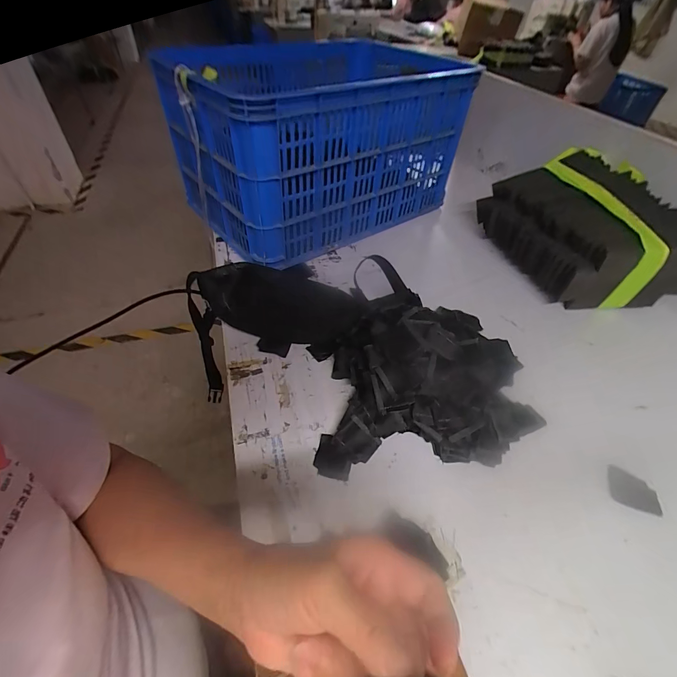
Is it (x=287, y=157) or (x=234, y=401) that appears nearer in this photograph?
(x=234, y=401)

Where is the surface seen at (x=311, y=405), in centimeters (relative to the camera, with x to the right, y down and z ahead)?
(-4.0, 9.9, 51.5)

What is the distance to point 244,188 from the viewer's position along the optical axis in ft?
2.050

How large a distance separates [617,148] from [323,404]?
794 mm

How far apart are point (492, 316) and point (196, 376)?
4.224ft

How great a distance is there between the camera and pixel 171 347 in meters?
1.654

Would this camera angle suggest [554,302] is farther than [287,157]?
Yes

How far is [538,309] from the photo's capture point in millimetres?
689

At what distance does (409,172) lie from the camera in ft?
2.701

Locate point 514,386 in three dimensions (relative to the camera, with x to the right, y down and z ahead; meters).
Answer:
(0.279, 0.076, 0.553)

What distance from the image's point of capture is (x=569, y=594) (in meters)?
0.364

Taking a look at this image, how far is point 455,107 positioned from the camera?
77.5 cm

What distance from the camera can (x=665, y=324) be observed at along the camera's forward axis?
684 mm

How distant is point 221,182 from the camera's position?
694 mm

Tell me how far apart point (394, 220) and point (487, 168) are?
0.538m

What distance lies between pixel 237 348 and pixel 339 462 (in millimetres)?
262

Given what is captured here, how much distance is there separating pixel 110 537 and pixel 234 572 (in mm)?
133

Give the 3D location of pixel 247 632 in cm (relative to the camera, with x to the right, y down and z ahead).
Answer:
(-4.8, 15.4, 18.3)

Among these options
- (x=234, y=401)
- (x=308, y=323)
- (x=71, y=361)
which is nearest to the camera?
(x=234, y=401)

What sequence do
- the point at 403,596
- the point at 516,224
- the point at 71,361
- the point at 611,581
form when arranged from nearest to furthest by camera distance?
the point at 403,596 < the point at 611,581 < the point at 516,224 < the point at 71,361

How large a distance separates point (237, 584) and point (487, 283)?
70.5cm

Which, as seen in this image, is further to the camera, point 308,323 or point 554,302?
point 554,302

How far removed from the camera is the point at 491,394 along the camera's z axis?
47.0 centimetres
